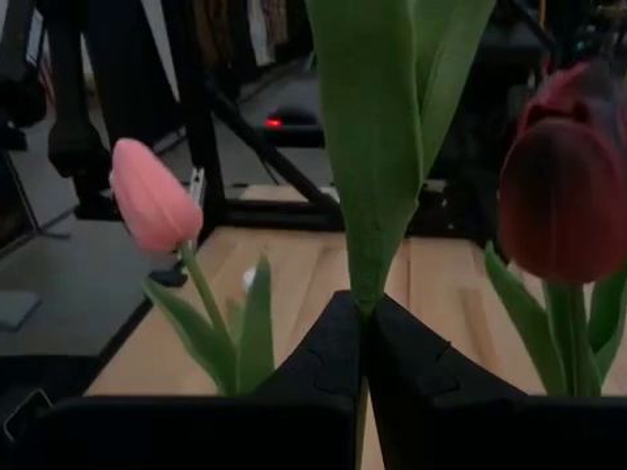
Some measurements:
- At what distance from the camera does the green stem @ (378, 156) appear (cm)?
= 8.8
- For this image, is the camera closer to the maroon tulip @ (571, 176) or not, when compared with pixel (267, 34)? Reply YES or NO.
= YES
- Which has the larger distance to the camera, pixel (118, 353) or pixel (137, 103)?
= pixel (137, 103)
